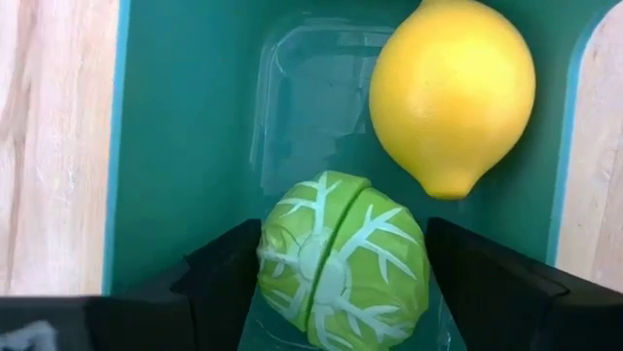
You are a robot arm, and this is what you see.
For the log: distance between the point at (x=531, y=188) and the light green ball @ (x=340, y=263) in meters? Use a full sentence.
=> The light green ball @ (x=340, y=263) lies at a distance from the point at (x=531, y=188) of about 0.054 m.
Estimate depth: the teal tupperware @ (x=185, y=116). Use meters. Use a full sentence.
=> The estimated depth of the teal tupperware @ (x=185, y=116) from the camera is 0.092 m.
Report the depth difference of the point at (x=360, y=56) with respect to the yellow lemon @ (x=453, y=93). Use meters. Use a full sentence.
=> Along the optical axis, the point at (x=360, y=56) is offset behind the yellow lemon @ (x=453, y=93) by 0.042 m.
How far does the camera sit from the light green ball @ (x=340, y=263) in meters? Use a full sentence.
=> The light green ball @ (x=340, y=263) sits 0.079 m from the camera.
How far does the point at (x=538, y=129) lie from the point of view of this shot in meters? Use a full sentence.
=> The point at (x=538, y=129) sits 0.081 m from the camera.
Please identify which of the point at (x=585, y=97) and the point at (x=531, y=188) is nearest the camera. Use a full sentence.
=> Of the point at (x=585, y=97) and the point at (x=531, y=188), nearest the camera position is the point at (x=531, y=188).
